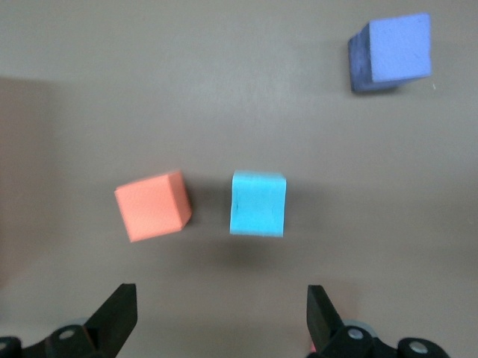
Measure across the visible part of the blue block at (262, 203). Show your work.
Actual span ≈ 5.6 cm
Edges: (232, 202), (285, 205)
Apparent span = √((285 − 232)² + (205 − 202)²) = 53 px
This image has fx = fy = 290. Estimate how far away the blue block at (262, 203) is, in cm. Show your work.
Distance = focal length × actual span / apparent span = 290 × 5.6 / 53 = 30.6 cm
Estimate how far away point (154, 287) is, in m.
0.394
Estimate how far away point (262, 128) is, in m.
0.357
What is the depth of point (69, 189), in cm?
37.5
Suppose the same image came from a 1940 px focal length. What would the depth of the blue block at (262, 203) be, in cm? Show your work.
Distance = focal length × actual span / apparent span = 1940 × 5.6 / 53 = 205.0 cm
